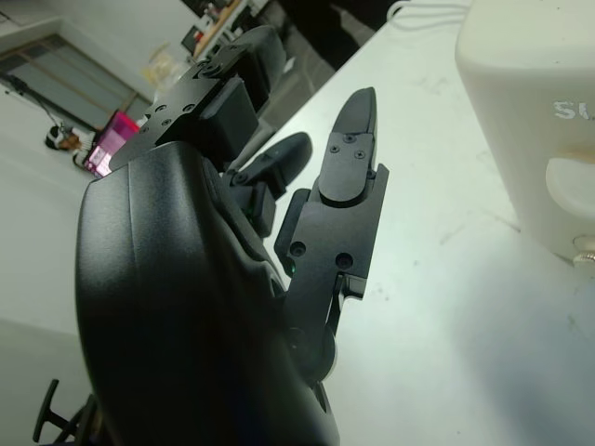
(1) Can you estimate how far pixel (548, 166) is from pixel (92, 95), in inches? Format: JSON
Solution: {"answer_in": 150}
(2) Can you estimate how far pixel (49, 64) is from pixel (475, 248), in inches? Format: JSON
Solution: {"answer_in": 155}
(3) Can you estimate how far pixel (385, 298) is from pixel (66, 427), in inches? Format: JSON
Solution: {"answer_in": 50}
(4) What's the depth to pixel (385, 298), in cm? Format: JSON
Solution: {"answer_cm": 24}
